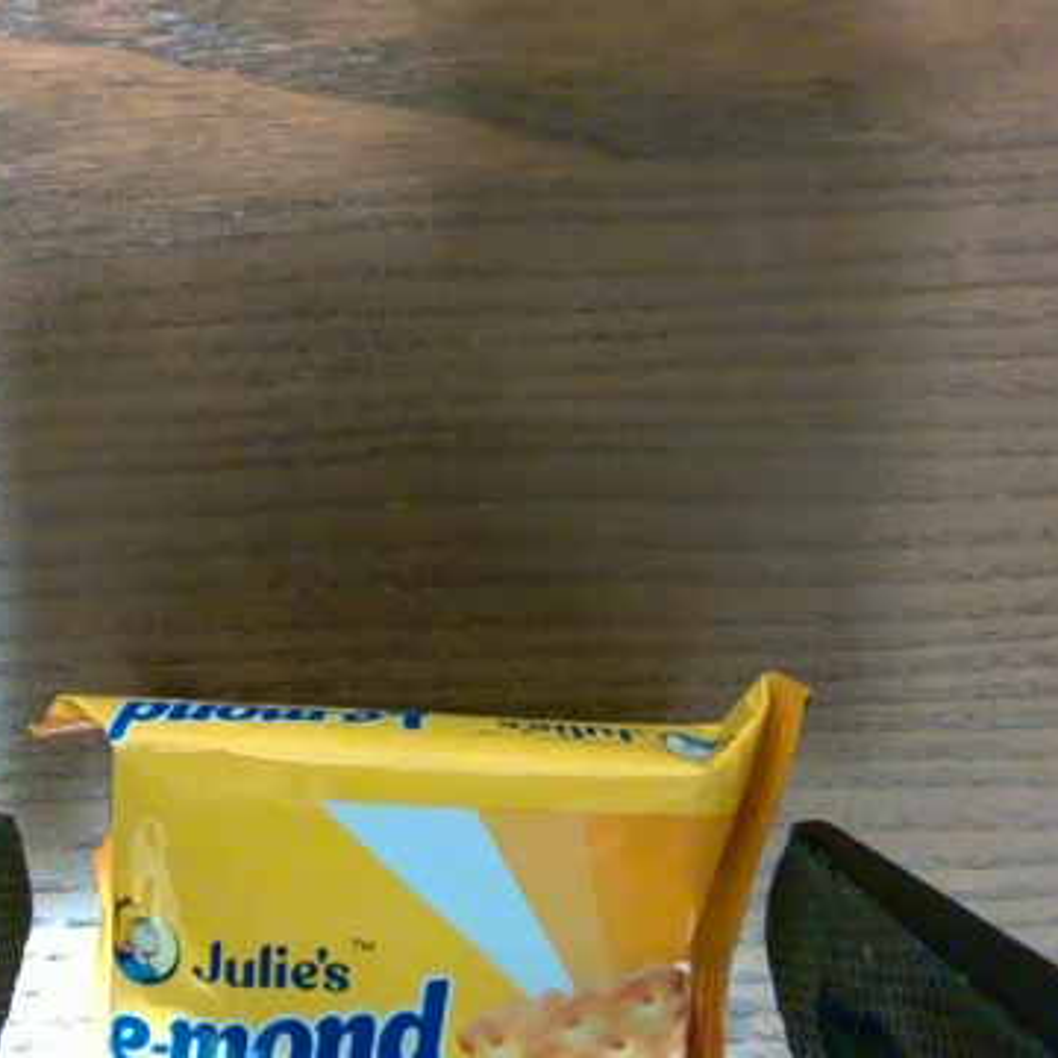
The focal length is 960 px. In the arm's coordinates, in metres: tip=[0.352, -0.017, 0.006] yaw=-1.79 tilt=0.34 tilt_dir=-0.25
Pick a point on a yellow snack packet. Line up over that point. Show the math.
Yellow snack packet: at (415, 883)
Spot straight below the gripper: (382, 867)
Error right in the picture ≈ 0.002 m
Error up in the picture ≈ 0.003 m
Picture right, in the arm's axes = (cos(yaw), sin(yaw)) = (cos(-1.79), sin(-1.79)) = (-0.217, -0.976)
Picture up, in the arm's axes = (-sin(yaw), cos(yaw)) = (0.976, -0.217)
Move = error right * picture right + error up * picture up = 0.002 * (-0.217, -0.976) + 0.003 * (0.976, -0.217) = (0.002, -0.003) m
Goal = tip + move = (0.352, -0.017) + (0.002, -0.003) = (0.354, -0.020) m
Distance to move = sqrt(0.002^2 + (-0.003)^2) = 0.004 m
Lined up before moving (within 0.02 m)? 0.004 < 0.02, so yes
